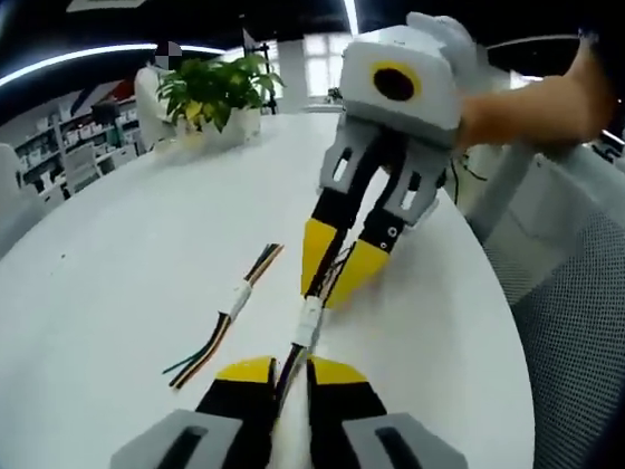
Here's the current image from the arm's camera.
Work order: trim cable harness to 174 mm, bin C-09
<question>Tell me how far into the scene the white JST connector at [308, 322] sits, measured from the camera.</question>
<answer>13.3 centimetres</answer>
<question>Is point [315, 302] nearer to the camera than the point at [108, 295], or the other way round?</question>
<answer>Point [315, 302]</answer>
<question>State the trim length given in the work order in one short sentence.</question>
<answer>The trim length is 174 mm.</answer>
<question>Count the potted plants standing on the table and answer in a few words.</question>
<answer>One potted plant.</answer>
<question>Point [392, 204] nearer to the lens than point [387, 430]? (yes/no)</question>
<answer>No</answer>
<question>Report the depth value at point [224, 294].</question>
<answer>18.0 centimetres</answer>
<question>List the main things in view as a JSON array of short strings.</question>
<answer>["white table", "wire bundles with white connectors", "grippers with yellow tips", "potted plant", "mesh chair", "shelves", "person's arm", "ceiling lights", "windows"]</answer>
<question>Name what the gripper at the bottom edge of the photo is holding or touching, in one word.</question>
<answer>Wires</answer>
